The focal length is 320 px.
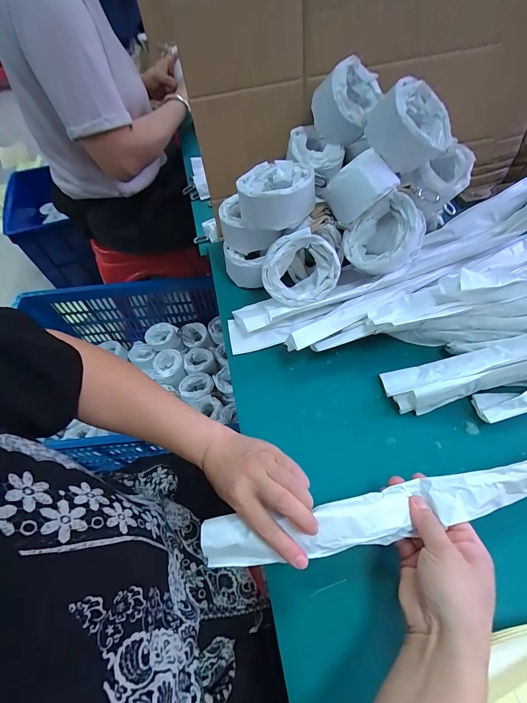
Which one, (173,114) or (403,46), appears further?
(173,114)

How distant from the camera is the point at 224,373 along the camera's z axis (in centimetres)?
103.5

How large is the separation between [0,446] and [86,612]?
4.14 inches

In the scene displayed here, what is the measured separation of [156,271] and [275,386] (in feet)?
2.40

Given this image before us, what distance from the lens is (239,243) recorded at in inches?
18.05

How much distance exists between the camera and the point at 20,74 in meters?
0.63

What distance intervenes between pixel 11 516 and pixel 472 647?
0.30 m

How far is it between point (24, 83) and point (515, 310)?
3.184ft

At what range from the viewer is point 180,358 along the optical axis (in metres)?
1.07

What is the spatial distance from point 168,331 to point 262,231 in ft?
2.42

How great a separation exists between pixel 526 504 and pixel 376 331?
0.25m

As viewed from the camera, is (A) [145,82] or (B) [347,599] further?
(A) [145,82]

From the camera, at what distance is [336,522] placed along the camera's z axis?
28.5 cm

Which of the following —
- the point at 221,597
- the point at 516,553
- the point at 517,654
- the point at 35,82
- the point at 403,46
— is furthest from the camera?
the point at 35,82

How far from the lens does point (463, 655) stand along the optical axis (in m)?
0.21

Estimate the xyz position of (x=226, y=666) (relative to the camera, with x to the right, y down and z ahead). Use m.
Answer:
(-0.040, 0.337, 0.340)

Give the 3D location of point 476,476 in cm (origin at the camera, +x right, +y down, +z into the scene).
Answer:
(19.4, 11.4, 28.7)

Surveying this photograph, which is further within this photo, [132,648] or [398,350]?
[398,350]

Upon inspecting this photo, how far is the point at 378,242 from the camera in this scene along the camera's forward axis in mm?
453

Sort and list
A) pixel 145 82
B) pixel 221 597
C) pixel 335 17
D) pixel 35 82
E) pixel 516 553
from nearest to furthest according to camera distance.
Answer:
pixel 516 553 → pixel 221 597 → pixel 335 17 → pixel 35 82 → pixel 145 82

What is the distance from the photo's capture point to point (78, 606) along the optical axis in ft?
0.57

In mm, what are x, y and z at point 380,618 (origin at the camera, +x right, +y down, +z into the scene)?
(109, 250, 296)

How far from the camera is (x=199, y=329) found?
3.614 ft
